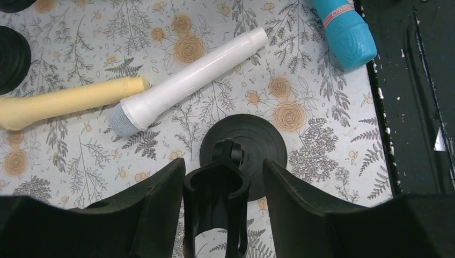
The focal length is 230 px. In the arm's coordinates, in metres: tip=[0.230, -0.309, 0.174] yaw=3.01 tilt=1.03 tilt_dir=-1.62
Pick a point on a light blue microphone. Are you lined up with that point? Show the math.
Light blue microphone: pixel (350, 37)
Where the gripper would land if lowered vertically: (225, 160)
Offset right in the image ≈ 0.128 m
Offset up in the image ≈ 0.144 m
Image right, in the arm's axes = (cos(yaw), sin(yaw)) = (cos(3.01), sin(3.01)) = (-0.991, 0.131)
Image up, in the arm's axes = (-sin(yaw), cos(yaw)) = (-0.131, -0.991)
Move = offset right × image right + offset up × image up = 0.128 × (-0.991, 0.131) + 0.144 × (-0.131, -0.991) = (-0.146, -0.126) m
New position = tip + move = (0.230, -0.309) + (-0.146, -0.126) = (0.084, -0.435) m
Distance to move = √((-0.146)² + (-0.126)²) = 0.193 m
Lined up (within 0.02 m)? 0.193 ≥ 0.02, so no
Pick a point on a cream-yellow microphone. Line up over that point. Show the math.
Cream-yellow microphone: pixel (24, 110)
Where the gripper would land if lowered vertically: (225, 160)
Offset right in the image ≈ -0.297 m
Offset up in the image ≈ 0.072 m
Image right, in the arm's axes = (cos(yaw), sin(yaw)) = (cos(3.01), sin(3.01)) = (-0.991, 0.131)
Image up, in the arm's axes = (-sin(yaw), cos(yaw)) = (-0.131, -0.991)
Move = offset right × image right + offset up × image up = -0.297 × (-0.991, 0.131) + 0.072 × (-0.131, -0.991) = (0.285, -0.110) m
New position = tip + move = (0.230, -0.309) + (0.285, -0.110) = (0.515, -0.419) m
Distance to move = √(0.285² + (-0.110)²) = 0.305 m
Lined up before moving (within 0.02 m)? 0.305 ≥ 0.02, so no
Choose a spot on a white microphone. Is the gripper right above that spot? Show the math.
White microphone: pixel (133, 115)
Where the gripper would land if lowered vertically: (225, 160)
Offset right in the image ≈ -0.133 m
Offset up in the image ≈ 0.059 m
Image right, in the arm's axes = (cos(yaw), sin(yaw)) = (cos(3.01), sin(3.01)) = (-0.991, 0.131)
Image up, in the arm's axes = (-sin(yaw), cos(yaw)) = (-0.131, -0.991)
Move = offset right × image right + offset up × image up = -0.133 × (-0.991, 0.131) + 0.059 × (-0.131, -0.991) = (0.124, -0.076) m
New position = tip + move = (0.230, -0.309) + (0.124, -0.076) = (0.354, -0.385) m
Distance to move = √(0.124² + (-0.076)²) = 0.145 m
Lined up (within 0.02 m)? 0.145 ≥ 0.02, so no
